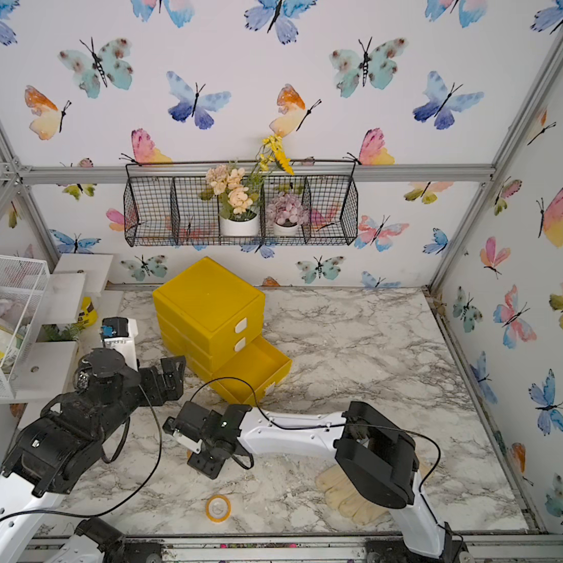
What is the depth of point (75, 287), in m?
0.92
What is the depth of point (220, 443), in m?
0.64
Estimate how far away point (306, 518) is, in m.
0.81
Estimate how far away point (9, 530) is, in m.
0.41
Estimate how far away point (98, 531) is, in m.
0.67
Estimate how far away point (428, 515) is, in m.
0.59
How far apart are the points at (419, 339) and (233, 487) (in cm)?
67.3
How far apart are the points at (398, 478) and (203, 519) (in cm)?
46.1
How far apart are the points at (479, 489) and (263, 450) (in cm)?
56.9
